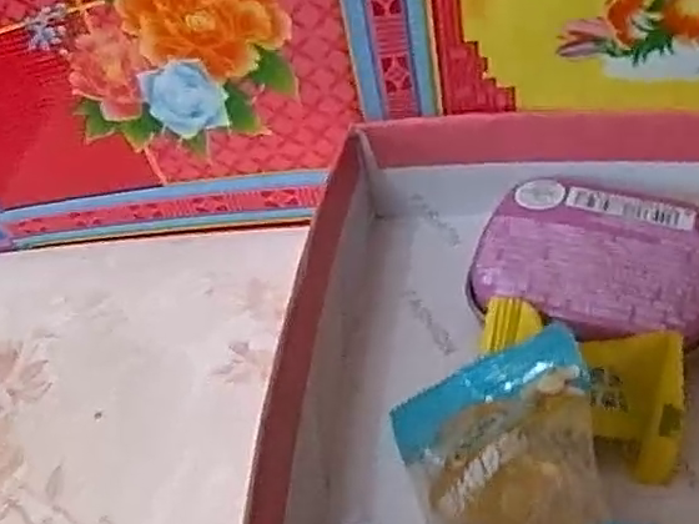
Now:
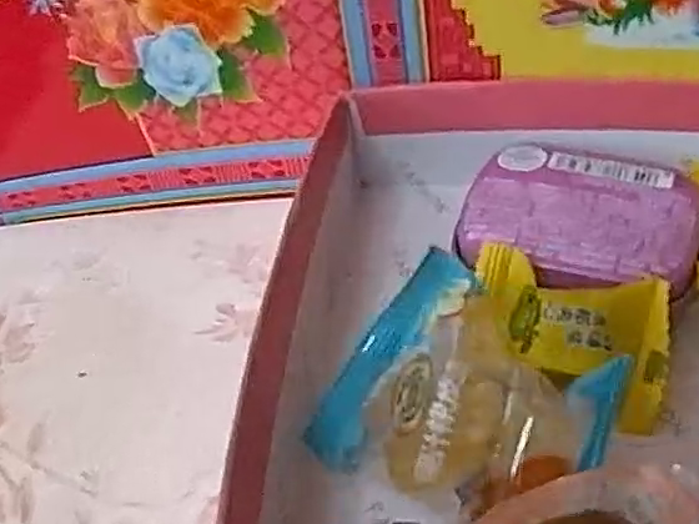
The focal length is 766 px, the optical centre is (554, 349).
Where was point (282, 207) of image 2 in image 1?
[296, 240]
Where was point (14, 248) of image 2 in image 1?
[24, 283]
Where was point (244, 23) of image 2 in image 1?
[249, 57]
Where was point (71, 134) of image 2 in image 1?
[79, 164]
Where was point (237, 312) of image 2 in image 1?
[252, 351]
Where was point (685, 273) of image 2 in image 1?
out of view
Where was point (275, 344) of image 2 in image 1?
[287, 404]
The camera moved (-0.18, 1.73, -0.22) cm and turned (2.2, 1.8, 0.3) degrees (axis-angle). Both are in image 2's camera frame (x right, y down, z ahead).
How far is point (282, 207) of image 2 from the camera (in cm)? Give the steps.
Same point in image 1: (296, 240)
Lens distortion: too large to triangulate
Depth by eye: about 20.4 cm
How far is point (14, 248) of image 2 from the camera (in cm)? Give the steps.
Same point in image 1: (24, 283)
Lens distortion: too large to triangulate
Depth by eye: about 19.3 cm
